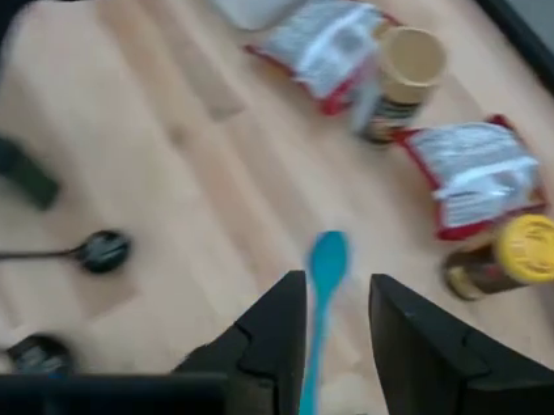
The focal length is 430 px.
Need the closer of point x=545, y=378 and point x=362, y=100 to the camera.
Point x=545, y=378 is closest.
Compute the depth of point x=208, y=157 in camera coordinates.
Around 42 centimeters.
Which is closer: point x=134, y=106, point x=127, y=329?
Point x=127, y=329 sits closer.
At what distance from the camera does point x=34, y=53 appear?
44 centimeters, roughly.
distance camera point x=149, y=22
I'd estimate 46 centimeters.
